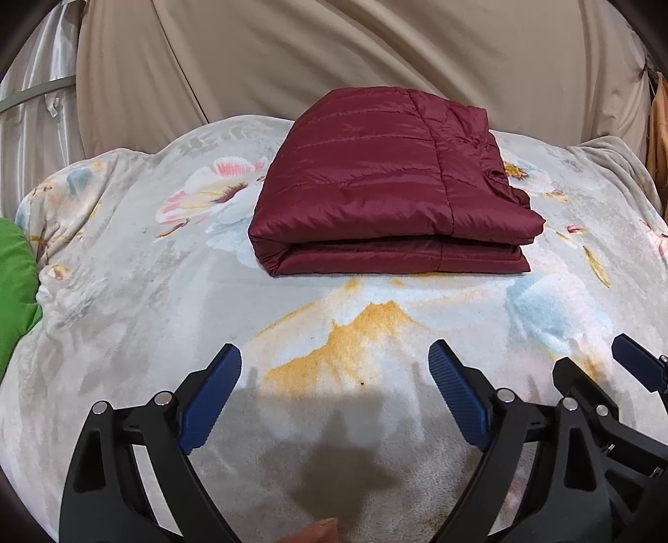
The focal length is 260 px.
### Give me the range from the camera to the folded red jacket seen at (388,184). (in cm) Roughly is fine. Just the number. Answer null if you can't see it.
18

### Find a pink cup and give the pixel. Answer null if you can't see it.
null

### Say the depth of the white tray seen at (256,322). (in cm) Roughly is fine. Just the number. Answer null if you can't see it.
null

